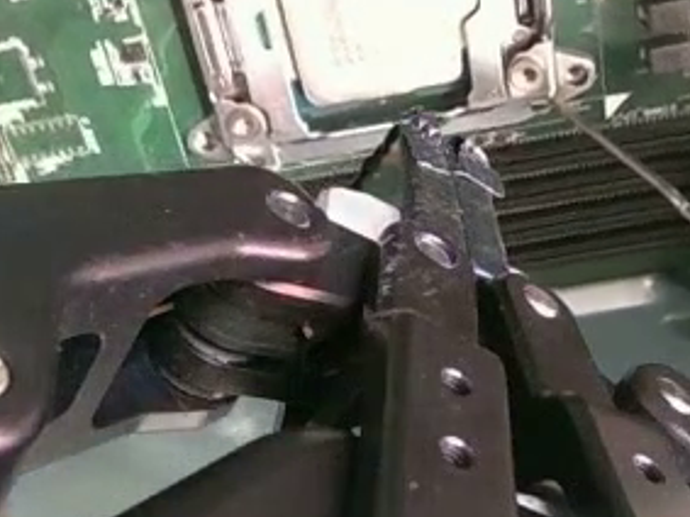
**Question:** Which is closer to the camera if you compare the spot at pixel (262, 125) and the spot at pixel (52, 391)? Reply in plain English.
**Answer:** The nearer to the camera, of the spot at pixel (262, 125) and the spot at pixel (52, 391), is the spot at pixel (52, 391).

**Question:** camera to the spot at pixel (362, 247) distance pls
Reply in plain English.
**Answer:** The image puts the spot at pixel (362, 247) at a depth of 12.2 centimeters.

**Question:** What's the camera depth reading for the spot at pixel (240, 23)? Reply in plain English.
**Answer:** The spot at pixel (240, 23) lies at roughly 22.3 centimeters from the camera.

**Question:** In three-dimensional space, how far apart are the spot at pixel (376, 398) and the spot at pixel (369, 247)? Reply in plain English.
**Answer:** Measured point to point, the spot at pixel (376, 398) and the spot at pixel (369, 247) are 3.8 centimeters apart.

**Question:** What distance is the spot at pixel (376, 398) from the camera at? Reply in plain English.
**Answer:** The spot at pixel (376, 398) lies at roughly 8.7 centimeters from the camera.

**Question:** What's the distance to the spot at pixel (369, 247) from the camera position? Reply in plain English.
**Answer:** Relative to the camera, the spot at pixel (369, 247) sits at a depth of 12.3 centimeters.

**Question:** Report the depth value at the spot at pixel (381, 76). Reply in plain English.
**Answer:** The range from the camera to the spot at pixel (381, 76) is 22.8 centimeters.

**Question:** If you stretched a string from the spot at pixel (52, 391) straight to the spot at pixel (362, 247), how long would it be? Reply in plain English.
**Answer:** The spot at pixel (52, 391) and the spot at pixel (362, 247) are 5.6 centimeters apart.

